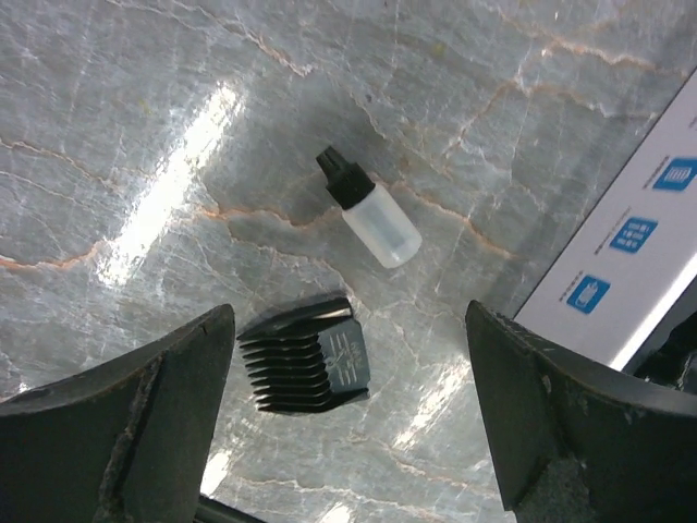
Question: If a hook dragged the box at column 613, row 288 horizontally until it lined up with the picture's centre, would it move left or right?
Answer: Left

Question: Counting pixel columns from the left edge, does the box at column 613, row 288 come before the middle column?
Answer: No

